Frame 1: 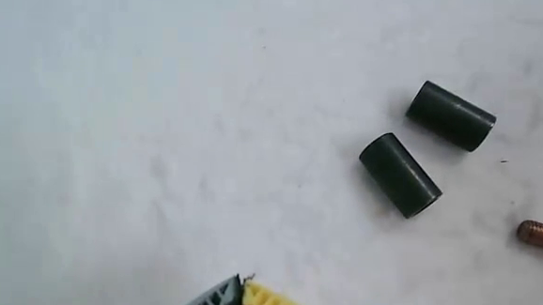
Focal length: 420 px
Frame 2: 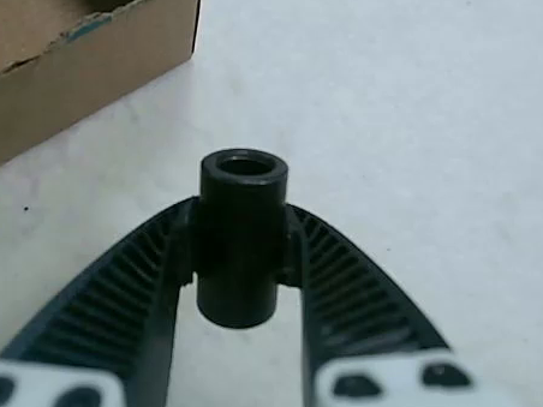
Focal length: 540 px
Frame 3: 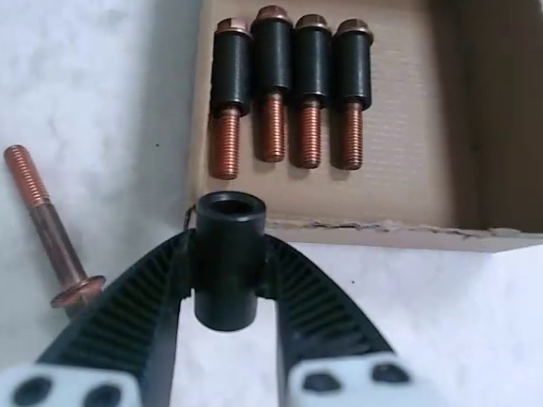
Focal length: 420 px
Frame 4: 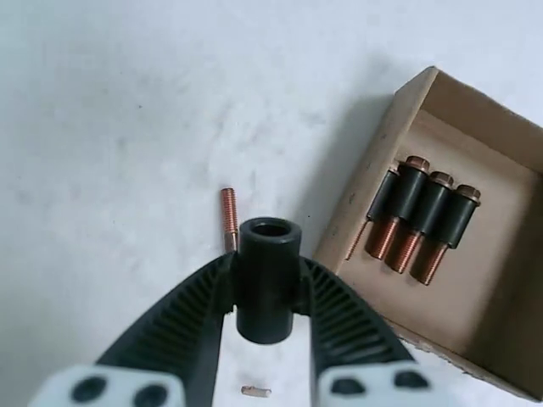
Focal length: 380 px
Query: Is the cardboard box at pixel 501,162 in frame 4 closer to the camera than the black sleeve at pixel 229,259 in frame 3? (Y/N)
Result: N
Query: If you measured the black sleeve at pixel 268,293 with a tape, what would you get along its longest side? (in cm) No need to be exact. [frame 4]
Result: ~4 cm
